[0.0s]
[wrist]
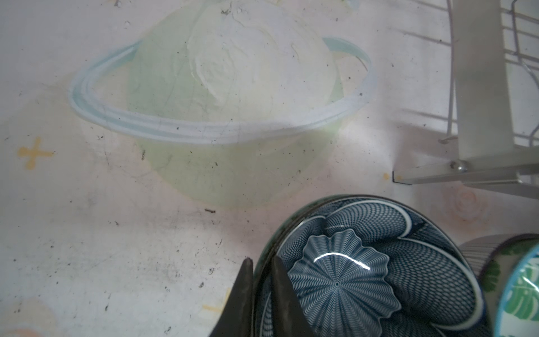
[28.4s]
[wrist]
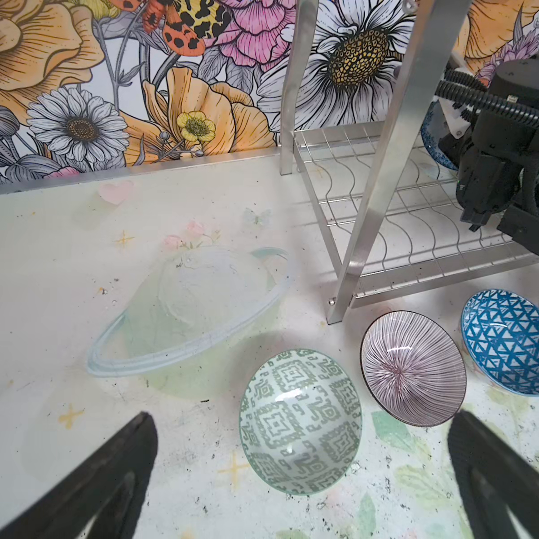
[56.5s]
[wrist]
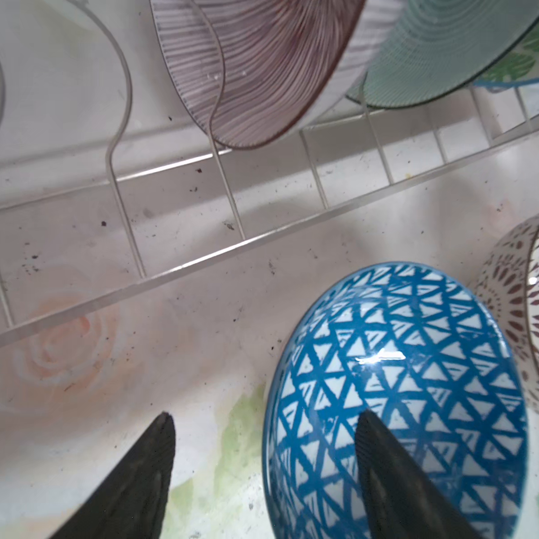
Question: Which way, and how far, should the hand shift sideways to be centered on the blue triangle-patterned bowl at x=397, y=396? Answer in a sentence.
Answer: That's 2.7 in right.

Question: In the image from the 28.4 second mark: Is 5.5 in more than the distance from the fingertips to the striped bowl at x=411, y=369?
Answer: No.

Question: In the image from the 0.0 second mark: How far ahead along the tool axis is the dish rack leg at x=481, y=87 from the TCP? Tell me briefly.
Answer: 3.2 in or so.

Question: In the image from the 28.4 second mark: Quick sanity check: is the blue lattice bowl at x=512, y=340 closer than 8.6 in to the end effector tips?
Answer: No.

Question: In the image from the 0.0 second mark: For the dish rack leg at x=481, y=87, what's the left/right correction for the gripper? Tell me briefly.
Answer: 6.3 in right, approximately.

